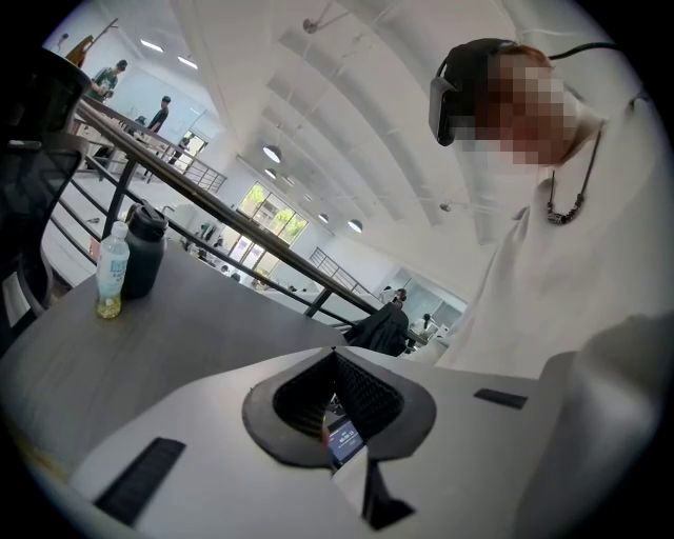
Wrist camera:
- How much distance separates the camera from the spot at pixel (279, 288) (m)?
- Its depth is about 0.88 m.
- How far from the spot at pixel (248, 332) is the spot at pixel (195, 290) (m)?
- Approximately 0.24 m.
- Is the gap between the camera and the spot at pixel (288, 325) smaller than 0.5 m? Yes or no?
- no
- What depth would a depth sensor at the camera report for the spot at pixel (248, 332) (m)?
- The camera is 0.49 m from the spot at pixel (248, 332).
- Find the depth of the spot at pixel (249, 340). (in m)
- Roughly 0.46 m from the viewpoint.
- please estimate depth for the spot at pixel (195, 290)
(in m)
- The camera is 0.44 m from the spot at pixel (195, 290).
